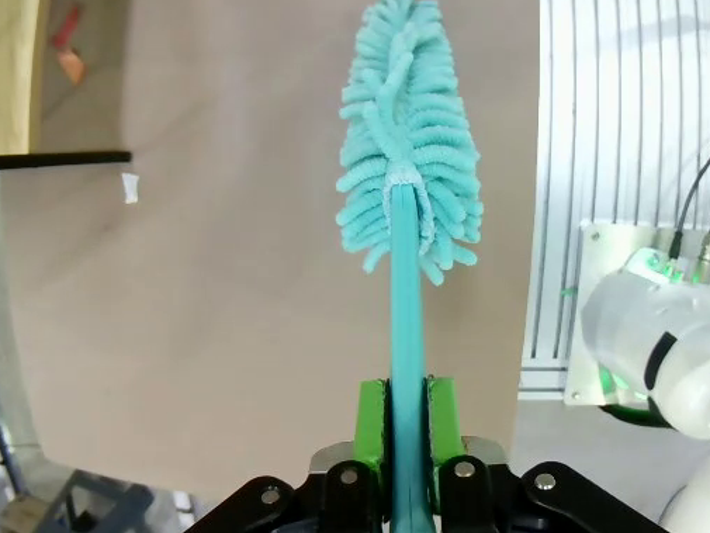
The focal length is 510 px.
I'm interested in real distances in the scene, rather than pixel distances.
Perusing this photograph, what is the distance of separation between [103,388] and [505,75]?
0.547 metres

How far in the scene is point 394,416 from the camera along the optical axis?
149mm

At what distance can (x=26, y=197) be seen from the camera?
504 millimetres

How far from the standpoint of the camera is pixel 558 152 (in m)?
0.562

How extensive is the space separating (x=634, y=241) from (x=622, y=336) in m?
0.136

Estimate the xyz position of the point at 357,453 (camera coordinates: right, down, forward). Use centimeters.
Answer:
(0.0, 4.9, 12.8)

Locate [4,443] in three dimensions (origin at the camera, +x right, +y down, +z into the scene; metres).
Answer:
(-1.541, 0.772, 1.774)

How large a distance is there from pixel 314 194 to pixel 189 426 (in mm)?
296

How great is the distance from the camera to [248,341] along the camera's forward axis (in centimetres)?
50.5

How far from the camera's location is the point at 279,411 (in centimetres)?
51.8

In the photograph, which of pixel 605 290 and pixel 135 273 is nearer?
pixel 135 273

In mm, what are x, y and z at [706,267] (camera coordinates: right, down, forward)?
(410, 2, 500)

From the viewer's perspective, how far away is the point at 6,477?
5.951 ft

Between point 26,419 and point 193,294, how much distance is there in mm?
1788

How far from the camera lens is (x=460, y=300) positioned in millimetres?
474

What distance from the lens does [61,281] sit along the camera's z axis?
0.519m

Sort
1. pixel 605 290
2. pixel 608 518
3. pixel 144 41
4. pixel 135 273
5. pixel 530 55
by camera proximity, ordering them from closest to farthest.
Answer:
pixel 608 518
pixel 530 55
pixel 144 41
pixel 135 273
pixel 605 290

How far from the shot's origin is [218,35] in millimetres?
447

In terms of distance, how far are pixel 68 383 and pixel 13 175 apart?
0.257 m

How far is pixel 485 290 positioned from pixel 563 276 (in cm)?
17.9

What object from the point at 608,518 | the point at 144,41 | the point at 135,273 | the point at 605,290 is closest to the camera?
the point at 608,518

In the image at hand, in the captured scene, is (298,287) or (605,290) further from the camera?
(605,290)

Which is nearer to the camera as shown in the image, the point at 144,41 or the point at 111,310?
the point at 144,41
